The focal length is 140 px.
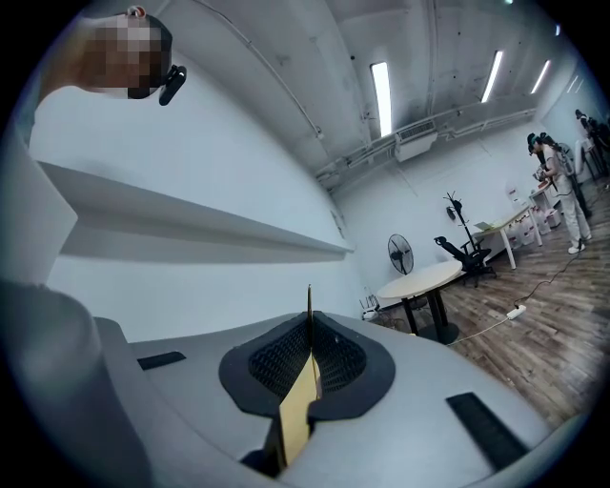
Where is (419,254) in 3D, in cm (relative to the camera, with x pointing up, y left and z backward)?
(-26.6, -225.5, -249.4)

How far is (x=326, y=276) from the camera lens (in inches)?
60.34

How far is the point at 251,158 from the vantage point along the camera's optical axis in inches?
32.71

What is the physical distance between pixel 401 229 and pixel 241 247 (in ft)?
10.119

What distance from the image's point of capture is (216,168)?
0.527 m

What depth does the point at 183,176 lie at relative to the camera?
0.369m

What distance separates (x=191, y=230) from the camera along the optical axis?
48.0 cm

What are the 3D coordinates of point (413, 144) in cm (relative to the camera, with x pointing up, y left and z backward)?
(195.1, -208.2, -216.4)

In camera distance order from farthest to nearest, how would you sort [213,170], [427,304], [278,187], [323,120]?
[427,304] → [323,120] → [278,187] → [213,170]

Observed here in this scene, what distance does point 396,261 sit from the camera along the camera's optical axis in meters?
2.446

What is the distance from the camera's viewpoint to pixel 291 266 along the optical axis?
3.376ft

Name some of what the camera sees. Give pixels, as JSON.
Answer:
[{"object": "spoon", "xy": [310, 309]}]

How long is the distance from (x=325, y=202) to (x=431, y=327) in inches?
97.16

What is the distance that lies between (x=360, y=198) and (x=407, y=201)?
41.52 inches

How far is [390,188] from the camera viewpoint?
2.907 metres

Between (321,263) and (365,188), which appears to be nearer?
(321,263)

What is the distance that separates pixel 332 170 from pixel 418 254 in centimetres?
248.3

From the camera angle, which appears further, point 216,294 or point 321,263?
point 321,263
